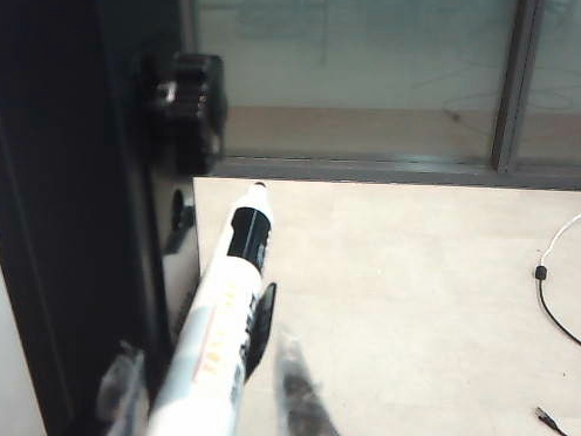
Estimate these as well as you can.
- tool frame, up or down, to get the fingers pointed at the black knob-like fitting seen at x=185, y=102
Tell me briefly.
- The gripper should go up.
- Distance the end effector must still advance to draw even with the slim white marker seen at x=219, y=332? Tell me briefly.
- Around 1.1 cm forward.
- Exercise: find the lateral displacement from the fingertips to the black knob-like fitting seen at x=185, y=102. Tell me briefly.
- 0.4 cm left, approximately.
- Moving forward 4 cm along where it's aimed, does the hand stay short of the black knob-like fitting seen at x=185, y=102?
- No.
